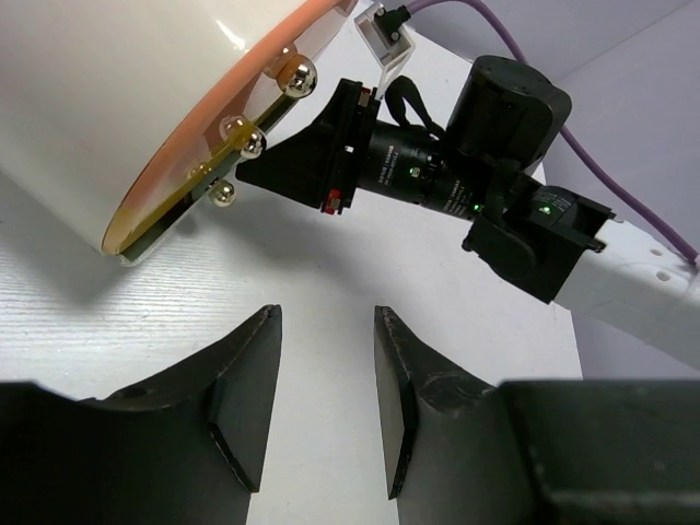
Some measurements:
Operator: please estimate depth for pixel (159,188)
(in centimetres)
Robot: 21.1 cm.
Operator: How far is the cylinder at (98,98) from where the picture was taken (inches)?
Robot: 6.6 in.
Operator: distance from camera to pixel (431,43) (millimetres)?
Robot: 700 mm.
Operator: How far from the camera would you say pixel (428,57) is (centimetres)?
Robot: 68.4 cm.
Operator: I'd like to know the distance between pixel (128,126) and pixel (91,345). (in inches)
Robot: 8.8 in.
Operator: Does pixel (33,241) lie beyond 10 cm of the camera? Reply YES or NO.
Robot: YES.
